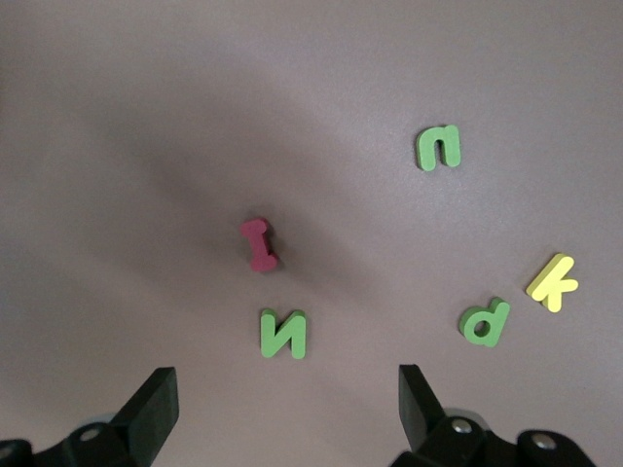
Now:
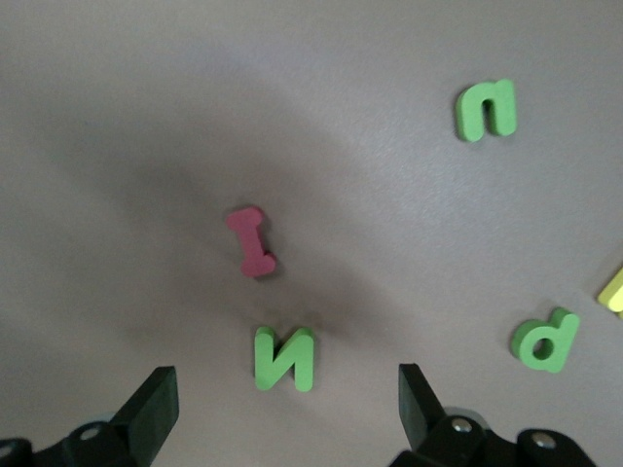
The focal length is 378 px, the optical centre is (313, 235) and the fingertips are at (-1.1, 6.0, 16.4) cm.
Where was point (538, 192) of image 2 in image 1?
[479, 209]
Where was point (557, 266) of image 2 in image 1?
[494, 265]
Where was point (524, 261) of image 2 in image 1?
[469, 261]
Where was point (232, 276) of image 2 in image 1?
[243, 271]
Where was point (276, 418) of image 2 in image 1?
[277, 379]
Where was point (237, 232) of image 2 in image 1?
[247, 237]
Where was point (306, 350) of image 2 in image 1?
[300, 328]
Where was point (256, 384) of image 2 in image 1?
[261, 353]
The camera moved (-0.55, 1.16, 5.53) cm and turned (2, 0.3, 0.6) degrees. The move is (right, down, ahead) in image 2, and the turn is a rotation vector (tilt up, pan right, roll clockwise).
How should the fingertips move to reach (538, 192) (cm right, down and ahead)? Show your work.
In image 1: (479, 209)
Lens distortion: small
With the camera's turn undone = (479, 209) rotated by (-2, -0.3, -0.6) degrees = (476, 221)
Disparity in x = 476 - 538 = -62 px
Pixels from centre = 476 - 313 = 163 px
Depth = (focal length × move right - pixels from centre × move ahead) / disparity = (378 × (-0.55) - 163 × 5.53) / (-62) = (-207.9 - 901.39) / (-62) = -1109.29 / (-62) = 17.9 cm
Right of the camera ≈ 10.8 cm
Down from the camera ≈ -2.1 cm
Offset = (right, down, depth) - fingertips = (10.8, -2.1, 17.9) - (-1.1, 6.0, 16.4) = (11.9, -8.1, 1.5) cm
Is that point where the fingertips would close? no
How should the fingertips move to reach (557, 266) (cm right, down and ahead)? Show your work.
In image 1: (494, 265)
Lens distortion: small
With the camera's turn undone = (494, 265) rotated by (-2, -0.3, -0.6) degrees = (493, 276)
Disparity in x = 493 - 557 = -64 px
Pixels from centre = 493 - 313 = 180 px
Depth = (focal length × move right - pixels from centre × move ahead) / disparity = (378 × (-0.55) - 180 × 5.53) / (-64) = (-207.9 - 995.4) / (-64) = -1203.3 / (-64) = 18.8 cm
Right of the camera ≈ 12.3 cm
Down from the camera ≈ 1.6 cm
Offset = (right, down, depth) - fingertips = (12.3, 1.6, 18.8) - (-1.1, 6.0, 16.4) = (13.4, -4.4, 2.4) cm
Is that point where the fingertips would close? no
